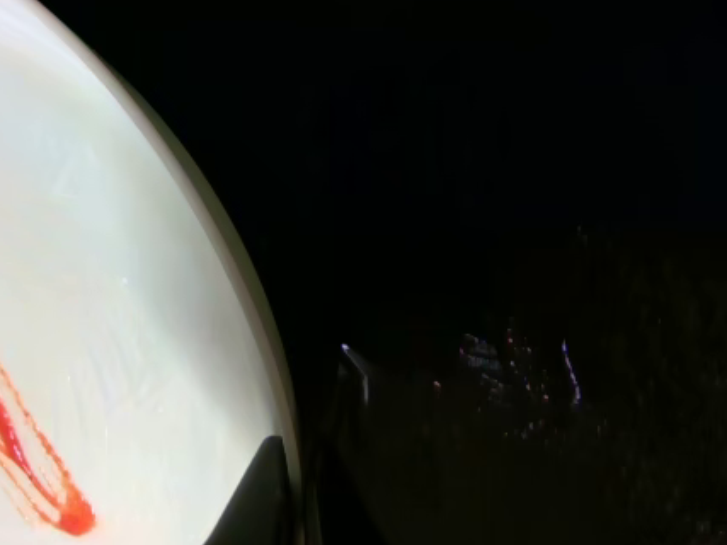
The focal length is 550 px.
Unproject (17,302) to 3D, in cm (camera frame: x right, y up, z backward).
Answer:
(-8.4, -0.7, -12.5)

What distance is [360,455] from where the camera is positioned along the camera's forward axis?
13.6 centimetres

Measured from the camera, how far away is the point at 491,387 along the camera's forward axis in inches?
5.11

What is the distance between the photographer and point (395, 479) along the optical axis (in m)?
0.14

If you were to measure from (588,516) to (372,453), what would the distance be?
0.05 metres

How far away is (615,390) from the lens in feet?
0.42

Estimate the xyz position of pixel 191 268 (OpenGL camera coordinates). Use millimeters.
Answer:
(-40, 1, -123)

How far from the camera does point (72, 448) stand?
132 millimetres

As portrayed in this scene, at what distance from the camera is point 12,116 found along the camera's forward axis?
4.55 inches

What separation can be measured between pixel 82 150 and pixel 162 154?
1.8 cm

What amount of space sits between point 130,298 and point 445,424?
7.9 centimetres

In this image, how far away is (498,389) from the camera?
0.13 metres

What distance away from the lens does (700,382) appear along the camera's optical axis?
12.7 centimetres

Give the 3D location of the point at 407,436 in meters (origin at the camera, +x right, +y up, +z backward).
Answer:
(0.010, -0.039, -0.133)

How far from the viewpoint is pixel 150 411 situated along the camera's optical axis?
12.9 centimetres

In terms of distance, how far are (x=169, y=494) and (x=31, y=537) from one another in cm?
4.6

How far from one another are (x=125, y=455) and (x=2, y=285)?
0.170 ft
